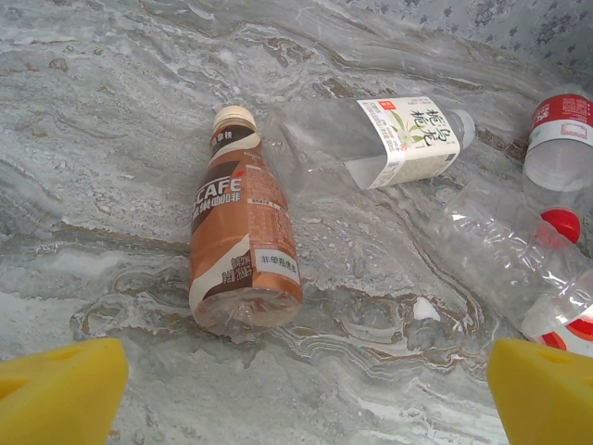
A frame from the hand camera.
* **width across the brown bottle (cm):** 5
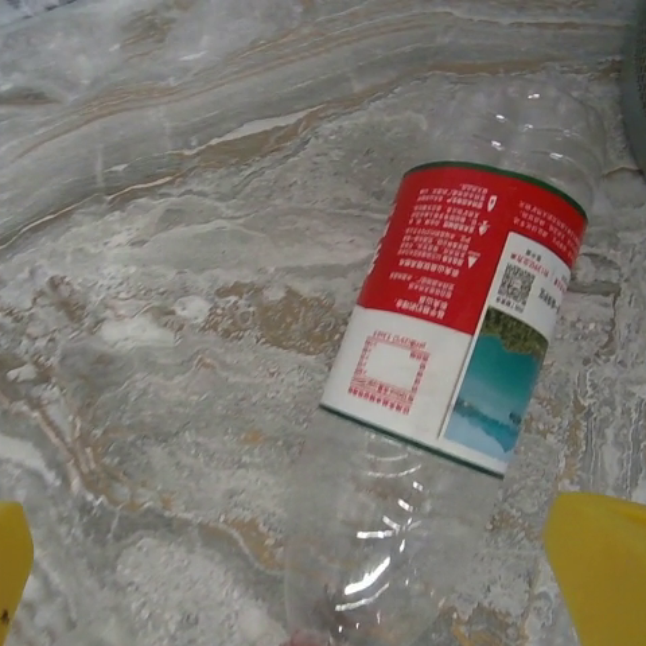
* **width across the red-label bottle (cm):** 6
